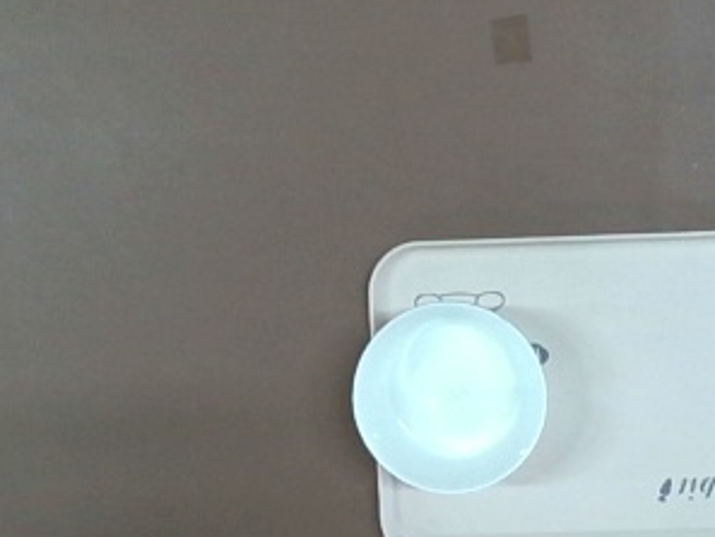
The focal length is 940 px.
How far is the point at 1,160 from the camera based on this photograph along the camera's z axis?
660 mm

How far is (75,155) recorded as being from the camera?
2.142 feet

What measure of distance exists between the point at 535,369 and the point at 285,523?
210mm

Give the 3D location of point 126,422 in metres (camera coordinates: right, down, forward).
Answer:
(-0.157, 0.107, 0.656)

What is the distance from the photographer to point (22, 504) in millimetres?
670

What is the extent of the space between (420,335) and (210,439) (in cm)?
16.6

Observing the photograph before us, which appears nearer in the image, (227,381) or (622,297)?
(622,297)

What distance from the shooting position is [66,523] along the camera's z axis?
2.185 ft

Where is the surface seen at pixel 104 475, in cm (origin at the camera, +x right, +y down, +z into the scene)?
(-17.4, 14.5, 66.0)

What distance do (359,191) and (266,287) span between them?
0.090m

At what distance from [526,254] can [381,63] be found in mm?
156

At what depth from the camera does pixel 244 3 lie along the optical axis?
2.072 feet

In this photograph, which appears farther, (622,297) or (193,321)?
(193,321)

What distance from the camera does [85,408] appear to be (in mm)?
660

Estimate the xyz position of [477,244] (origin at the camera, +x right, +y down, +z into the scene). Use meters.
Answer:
(0.080, -0.015, 0.616)

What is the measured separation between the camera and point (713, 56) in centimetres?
58.9

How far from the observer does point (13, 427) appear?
26.30 inches

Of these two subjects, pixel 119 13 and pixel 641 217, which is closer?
pixel 641 217

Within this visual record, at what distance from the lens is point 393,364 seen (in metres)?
0.601

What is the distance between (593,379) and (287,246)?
8.76 inches

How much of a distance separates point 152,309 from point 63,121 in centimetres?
13.8
